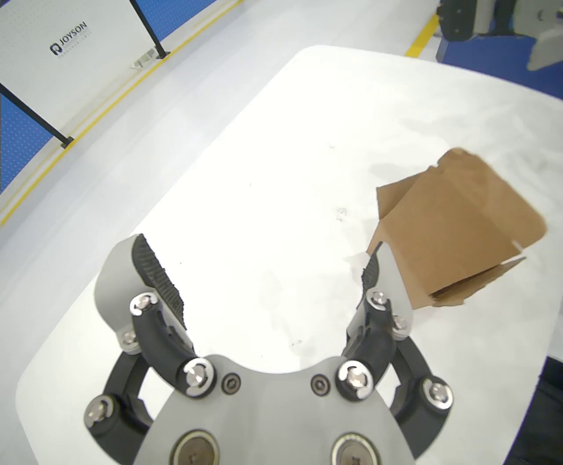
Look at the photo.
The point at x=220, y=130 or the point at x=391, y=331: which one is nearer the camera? The point at x=391, y=331.
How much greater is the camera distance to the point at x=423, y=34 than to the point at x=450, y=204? About 130.0 centimeters.
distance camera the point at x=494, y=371 About 20.0 centimeters.
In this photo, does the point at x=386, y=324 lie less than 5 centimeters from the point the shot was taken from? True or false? False.
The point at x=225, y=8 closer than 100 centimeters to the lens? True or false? False.
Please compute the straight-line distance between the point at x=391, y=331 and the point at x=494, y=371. About 25.4 centimeters.
